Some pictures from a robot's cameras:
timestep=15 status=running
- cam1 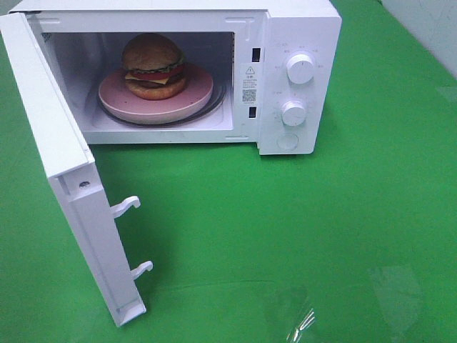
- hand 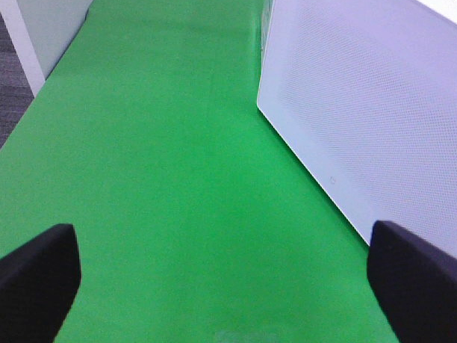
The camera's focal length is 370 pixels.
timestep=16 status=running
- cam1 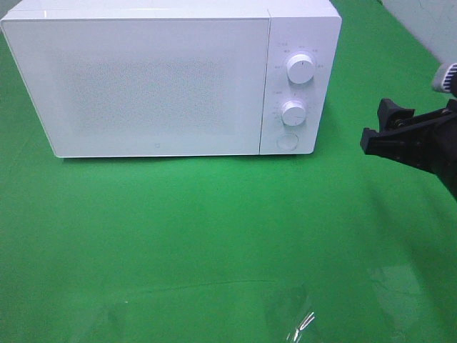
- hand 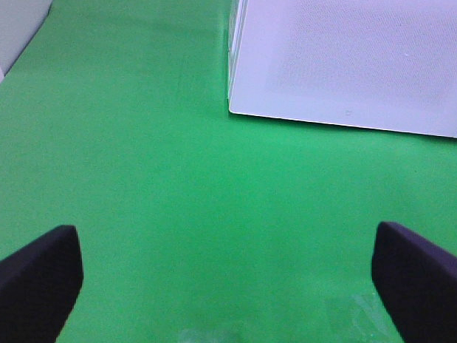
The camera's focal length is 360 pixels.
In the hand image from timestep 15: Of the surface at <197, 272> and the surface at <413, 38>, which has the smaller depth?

The surface at <413, 38>.

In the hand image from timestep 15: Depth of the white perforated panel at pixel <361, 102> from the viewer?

Approximately 13.3 inches.

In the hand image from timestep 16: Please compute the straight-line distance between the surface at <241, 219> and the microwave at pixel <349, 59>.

Looks like 9.3 inches.

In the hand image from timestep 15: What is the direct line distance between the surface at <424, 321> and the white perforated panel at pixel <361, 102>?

My estimate is 10.8 inches.

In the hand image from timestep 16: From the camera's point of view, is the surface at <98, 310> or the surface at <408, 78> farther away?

The surface at <408, 78> is farther.

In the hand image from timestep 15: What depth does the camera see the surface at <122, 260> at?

It's 15.4 inches away.

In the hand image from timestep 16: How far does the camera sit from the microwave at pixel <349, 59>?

Roughly 17.5 inches from the viewpoint.

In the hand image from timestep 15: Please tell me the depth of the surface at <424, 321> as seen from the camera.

3.8 inches from the camera.

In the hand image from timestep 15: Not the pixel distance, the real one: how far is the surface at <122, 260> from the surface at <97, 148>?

Approximately 6.6 inches.

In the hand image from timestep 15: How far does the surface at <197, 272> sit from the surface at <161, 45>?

My estimate is 16.8 inches.

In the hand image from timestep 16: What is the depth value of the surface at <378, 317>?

Close to 14.4 inches.

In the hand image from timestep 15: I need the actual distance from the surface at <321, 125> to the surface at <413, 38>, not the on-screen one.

approx 6.0 inches

